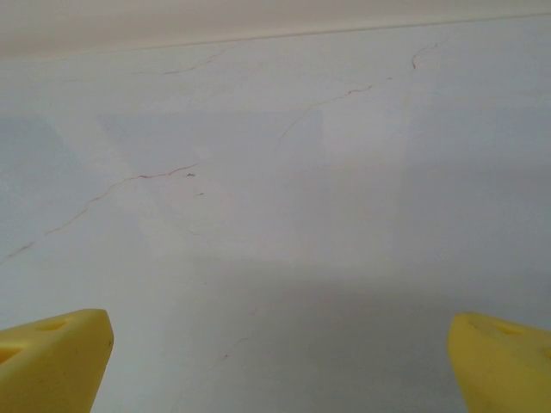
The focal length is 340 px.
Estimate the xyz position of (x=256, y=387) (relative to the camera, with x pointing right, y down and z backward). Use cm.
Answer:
(-0.7, 8.5, -15.6)

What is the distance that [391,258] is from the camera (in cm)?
18.6

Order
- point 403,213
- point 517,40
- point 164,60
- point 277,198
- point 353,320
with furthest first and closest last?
point 164,60 → point 517,40 → point 277,198 → point 403,213 → point 353,320

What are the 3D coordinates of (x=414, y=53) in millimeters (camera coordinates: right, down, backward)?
(133, -142, -315)

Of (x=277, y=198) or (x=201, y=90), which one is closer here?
(x=277, y=198)

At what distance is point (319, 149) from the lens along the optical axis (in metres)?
0.254

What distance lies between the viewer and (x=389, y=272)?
7.12 inches

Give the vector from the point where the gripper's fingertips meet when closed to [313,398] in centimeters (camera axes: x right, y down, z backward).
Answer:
(1.7, 5.2, -5.5)

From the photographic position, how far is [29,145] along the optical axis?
33.7 cm

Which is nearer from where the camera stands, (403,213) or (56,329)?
(56,329)

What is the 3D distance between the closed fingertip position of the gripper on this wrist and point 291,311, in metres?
0.087

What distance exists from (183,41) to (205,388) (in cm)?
44.4

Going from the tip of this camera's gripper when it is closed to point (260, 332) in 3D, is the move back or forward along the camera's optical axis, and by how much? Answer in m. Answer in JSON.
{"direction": "forward", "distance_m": 0.079}

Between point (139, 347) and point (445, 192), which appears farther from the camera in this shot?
point (445, 192)

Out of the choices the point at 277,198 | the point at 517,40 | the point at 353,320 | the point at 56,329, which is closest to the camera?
the point at 56,329

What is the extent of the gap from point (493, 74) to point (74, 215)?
1.156ft

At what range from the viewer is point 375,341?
0.524ft

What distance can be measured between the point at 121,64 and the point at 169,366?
38.9cm

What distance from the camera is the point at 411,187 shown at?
215mm

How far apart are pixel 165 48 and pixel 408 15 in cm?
29.6

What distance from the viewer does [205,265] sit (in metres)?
0.205

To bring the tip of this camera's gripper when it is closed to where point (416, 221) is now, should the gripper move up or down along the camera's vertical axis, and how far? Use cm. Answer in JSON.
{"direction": "up", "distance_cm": 2.4}

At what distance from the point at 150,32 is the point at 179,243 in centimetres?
37.6

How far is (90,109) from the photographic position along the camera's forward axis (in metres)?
0.362

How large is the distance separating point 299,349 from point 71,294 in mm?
147

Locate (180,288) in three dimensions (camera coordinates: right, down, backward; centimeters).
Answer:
(-5.4, 4.9, -19.8)

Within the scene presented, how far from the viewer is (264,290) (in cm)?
18.7
